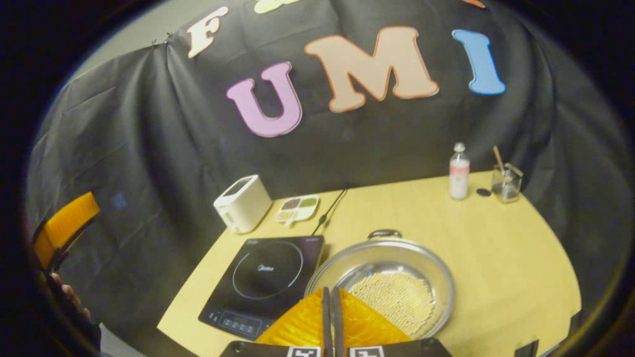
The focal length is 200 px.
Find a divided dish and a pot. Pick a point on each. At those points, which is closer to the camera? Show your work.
Divided dish: pixel (296, 208), depth ~ 72.0 cm
Pot: pixel (385, 284), depth ~ 38.6 cm
Depths: 38.6 < 72.0
Closer to the camera: pot
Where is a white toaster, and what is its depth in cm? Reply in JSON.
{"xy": [242, 203], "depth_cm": 68.2}
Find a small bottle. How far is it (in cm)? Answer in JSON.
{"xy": [459, 172], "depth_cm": 51.4}
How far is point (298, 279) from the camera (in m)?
0.393
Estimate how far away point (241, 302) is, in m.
0.361
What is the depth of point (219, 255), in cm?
65.0
